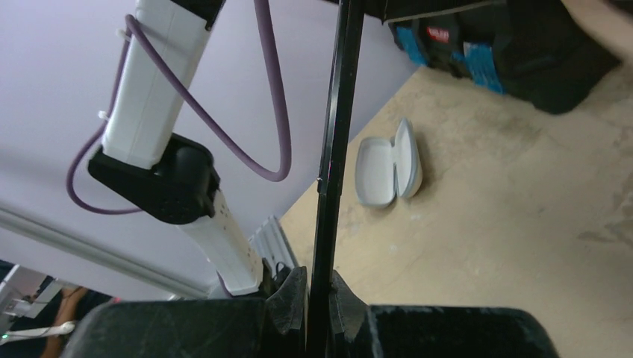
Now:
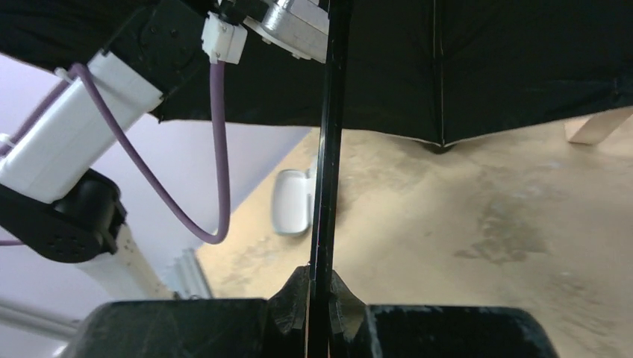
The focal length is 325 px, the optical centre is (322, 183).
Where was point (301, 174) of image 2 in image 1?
[386, 142]
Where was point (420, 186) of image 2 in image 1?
[531, 153]
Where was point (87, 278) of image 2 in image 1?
[191, 240]
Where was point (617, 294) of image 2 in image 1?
out of view
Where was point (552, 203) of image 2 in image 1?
out of view
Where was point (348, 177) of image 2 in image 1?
[439, 145]
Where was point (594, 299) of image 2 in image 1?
out of view
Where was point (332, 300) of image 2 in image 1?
on the gripper
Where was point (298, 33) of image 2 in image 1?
moved
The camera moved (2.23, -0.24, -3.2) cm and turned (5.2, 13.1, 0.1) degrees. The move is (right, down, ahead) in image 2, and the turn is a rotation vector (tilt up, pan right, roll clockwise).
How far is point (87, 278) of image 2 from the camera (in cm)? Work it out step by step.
Same point in image 1: (191, 240)
Lens distortion: small
Corrected for the turn = (191, 240) rotated by (-5.2, -13.1, -0.1) degrees = (90, 281)
Disparity in x = 90 − 87 = 3 px, too small to triangulate
Depth by eye ≈ 74.1 cm
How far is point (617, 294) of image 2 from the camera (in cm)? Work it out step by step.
Same point in image 1: out of view, so can't triangulate
Depth by eye ≈ 35.2 cm
